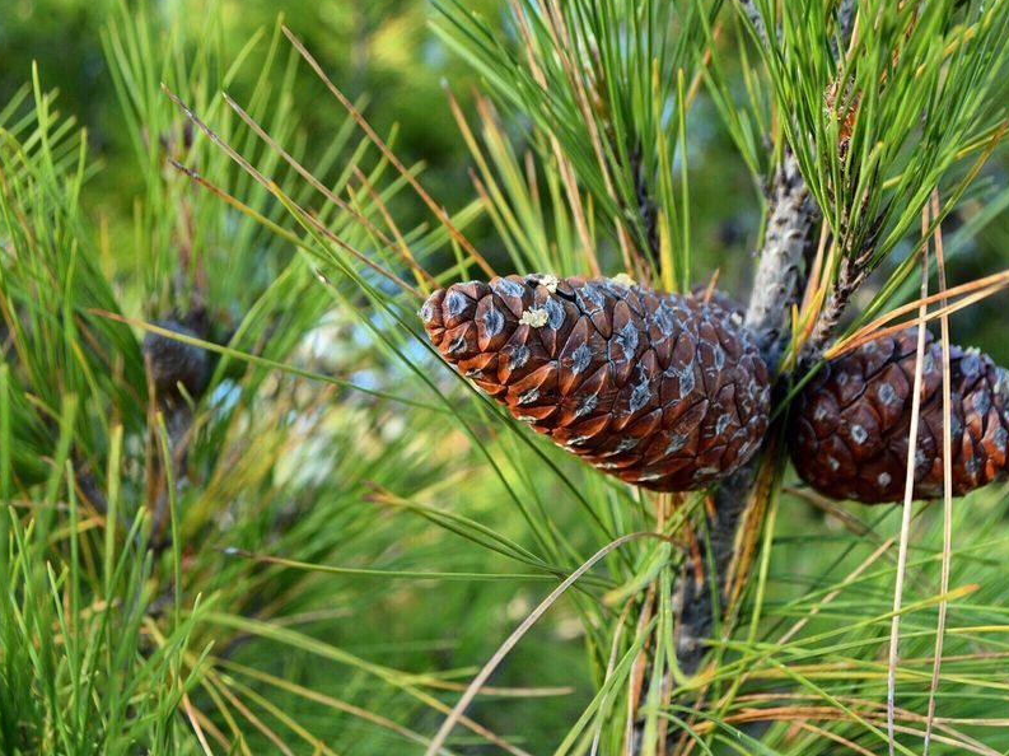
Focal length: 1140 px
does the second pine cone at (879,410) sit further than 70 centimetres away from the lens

no

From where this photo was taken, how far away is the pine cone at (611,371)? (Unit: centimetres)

25.8 centimetres

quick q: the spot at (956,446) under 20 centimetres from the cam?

no

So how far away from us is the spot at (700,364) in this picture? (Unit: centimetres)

27.2 centimetres

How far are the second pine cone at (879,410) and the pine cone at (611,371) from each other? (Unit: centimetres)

8.0 centimetres

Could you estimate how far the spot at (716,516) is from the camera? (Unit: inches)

12.7 inches

